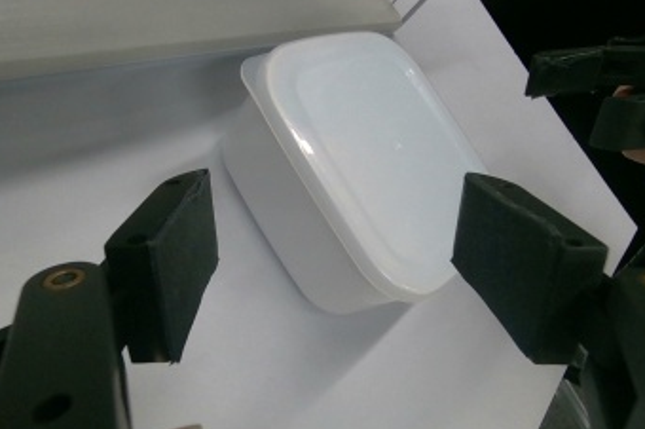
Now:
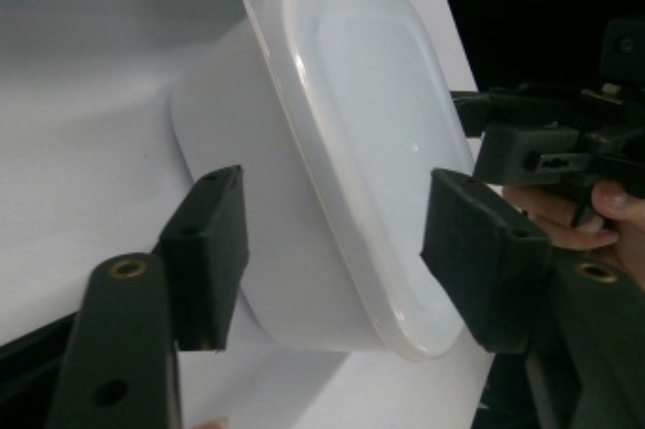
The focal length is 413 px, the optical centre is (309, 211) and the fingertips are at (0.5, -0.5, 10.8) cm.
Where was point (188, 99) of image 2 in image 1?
[231, 144]
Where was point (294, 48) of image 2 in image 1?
[276, 100]
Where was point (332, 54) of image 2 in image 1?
[312, 94]
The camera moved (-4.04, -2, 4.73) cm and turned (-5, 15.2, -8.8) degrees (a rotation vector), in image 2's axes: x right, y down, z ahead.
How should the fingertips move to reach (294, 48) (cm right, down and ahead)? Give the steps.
Match in image 1: (276, 100)
Lens distortion: small
Without the rotation = (276, 100) rotated by (5, -15.2, 8.8) degrees = (181, 40)
Disparity in x = 181 - 294 = -113 px
Pixels from centre = 181 - 309 = -128 px
Depth = (focal length × move right - pixels from centre × move ahead) / disparity = (413 × (-4.04) - (-128) × 4.73) / (-113) = (-1668.52 - (-605.44)) / (-113) = -1063.08 / (-113) = 9.4 cm
Right of the camera = (x - centre x) × depth / focal length = (294 - 309) × 9.4 / 413 = -0.3 cm
Down from the camera = (y - centre y) × depth / focal length = (48 - 211) × 9.4 / 413 = -3.7 cm
Offset = (right, down, depth) - fingertips = (-0.3, -3.7, 9.4) - (0.5, -0.5, 10.8) = (-0.8, -3.2, -1.4) cm
Between the fingers? no
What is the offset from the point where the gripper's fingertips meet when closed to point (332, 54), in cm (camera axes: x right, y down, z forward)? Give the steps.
Match in image 1: (312, 94)
Lens distortion: small
Without the rotation = (312, 94) rotated by (5, -15.2, 8.8) degrees = (221, 43)
Disparity in x = 221 - 332 = -111 px
Pixels from centre = 221 - 309 = -88 px
Depth = (focal length × move right - pixels from centre × move ahead) / disparity = (413 × (-4.04) - (-88) × 4.73) / (-111) = (-1668.52 - (-416.24)) / (-111) = -1252.28 / (-111) = 11.3 cm
Right of the camera = (x - centre x) × depth / focal length = (332 - 309) × 11.3 / 413 = 0.6 cm
Down from the camera = (y - centre y) × depth / focal length = (54 - 211) × 11.3 / 413 = -4.3 cm
Offset = (right, down, depth) - fingertips = (0.6, -4.3, 11.3) - (0.5, -0.5, 10.8) = (0.1, -3.8, 0.5) cm
Between the fingers? no
